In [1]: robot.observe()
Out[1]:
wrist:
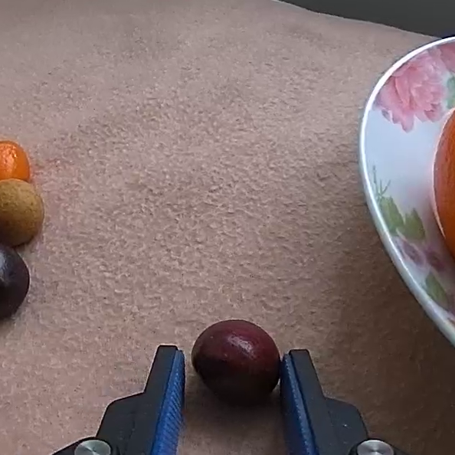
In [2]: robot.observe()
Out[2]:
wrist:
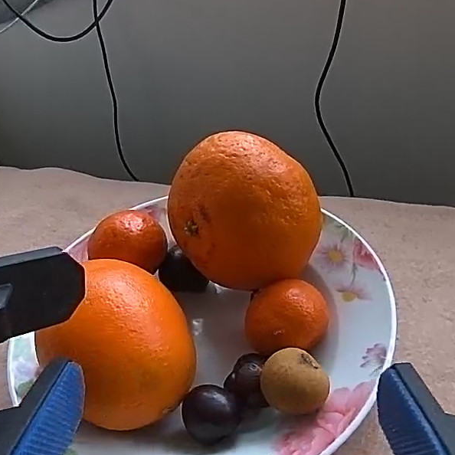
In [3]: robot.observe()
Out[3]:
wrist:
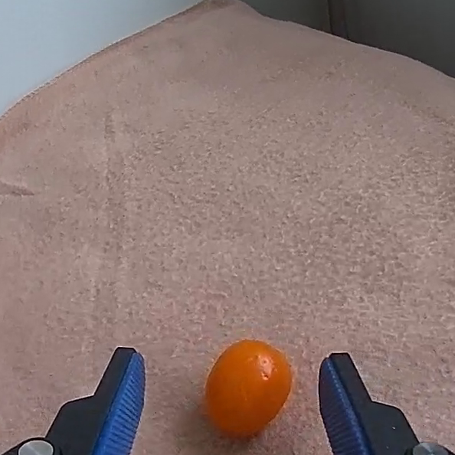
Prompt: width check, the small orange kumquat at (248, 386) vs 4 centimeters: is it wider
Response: No

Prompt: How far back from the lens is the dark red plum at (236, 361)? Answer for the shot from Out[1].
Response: Estimated at 11.3 centimeters.

